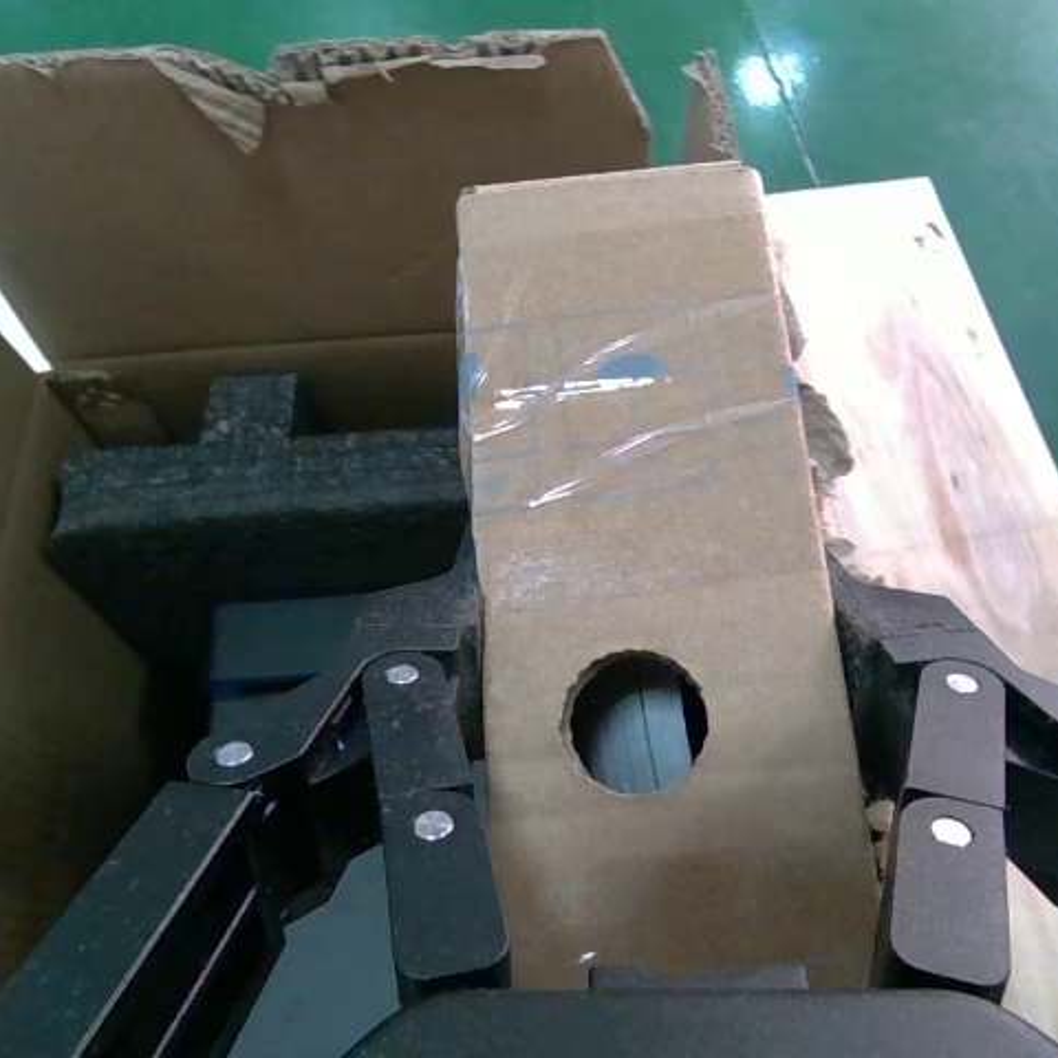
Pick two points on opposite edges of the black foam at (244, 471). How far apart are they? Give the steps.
Actual size ~ 9.9 cm
Edge pixels: (212, 390), (293, 595)
Apparent size = sqrt((293 - 212)**2 + (595 - 390)**2) = 220 px
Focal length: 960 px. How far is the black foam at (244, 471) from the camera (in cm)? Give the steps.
Distance from the camera = focal length * actual size / apparent size = 960 * 9.9 / 220 = 43.2 cm
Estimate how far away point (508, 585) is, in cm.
13.7
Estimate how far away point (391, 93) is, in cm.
32.1
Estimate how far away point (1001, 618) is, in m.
1.002
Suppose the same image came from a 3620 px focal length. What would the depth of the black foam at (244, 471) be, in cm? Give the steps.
Distance from the camera = focal length * actual size / apparent size = 3620 * 9.9 / 220 = 162.9 cm
